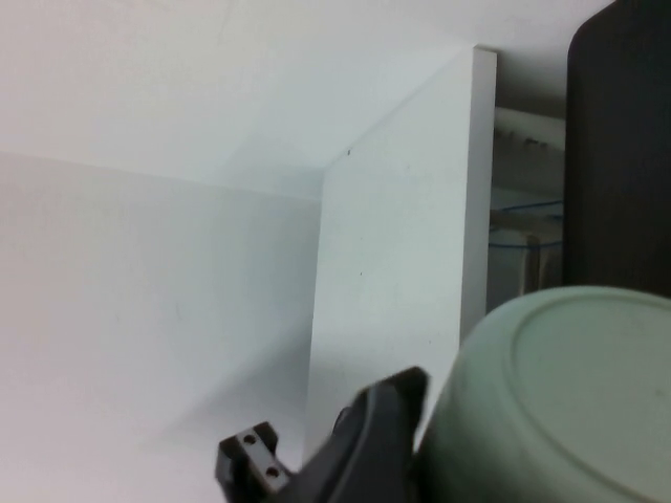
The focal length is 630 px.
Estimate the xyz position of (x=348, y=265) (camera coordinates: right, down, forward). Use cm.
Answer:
(3.8, 1.2, 111.3)

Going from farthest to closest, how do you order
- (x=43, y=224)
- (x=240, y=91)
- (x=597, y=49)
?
(x=43, y=224) → (x=240, y=91) → (x=597, y=49)

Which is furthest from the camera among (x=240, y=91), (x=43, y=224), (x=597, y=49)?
(x=43, y=224)

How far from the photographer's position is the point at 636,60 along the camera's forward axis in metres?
0.599

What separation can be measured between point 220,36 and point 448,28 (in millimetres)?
279

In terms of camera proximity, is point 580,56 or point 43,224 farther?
point 43,224

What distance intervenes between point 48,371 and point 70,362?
4.1 centimetres

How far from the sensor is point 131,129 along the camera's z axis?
1.103 metres

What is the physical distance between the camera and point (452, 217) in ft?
2.530

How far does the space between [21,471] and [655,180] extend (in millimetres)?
1132

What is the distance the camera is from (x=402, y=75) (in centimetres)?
86.0

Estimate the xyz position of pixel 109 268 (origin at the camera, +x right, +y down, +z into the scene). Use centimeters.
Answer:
(-43.8, 2.0, 128.3)

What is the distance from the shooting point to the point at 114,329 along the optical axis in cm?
126.0

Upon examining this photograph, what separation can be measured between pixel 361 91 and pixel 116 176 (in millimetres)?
634

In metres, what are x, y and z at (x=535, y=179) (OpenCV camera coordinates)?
(0.296, -0.113, 0.906)

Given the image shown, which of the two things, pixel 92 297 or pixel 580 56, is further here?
pixel 92 297

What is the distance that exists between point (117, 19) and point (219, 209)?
63.0 centimetres

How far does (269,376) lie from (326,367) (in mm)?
199

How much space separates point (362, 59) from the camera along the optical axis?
824 millimetres

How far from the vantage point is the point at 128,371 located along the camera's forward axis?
1251mm

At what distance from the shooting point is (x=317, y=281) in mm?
1280

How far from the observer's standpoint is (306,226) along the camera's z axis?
1.430 metres

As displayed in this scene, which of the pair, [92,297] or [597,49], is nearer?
[597,49]
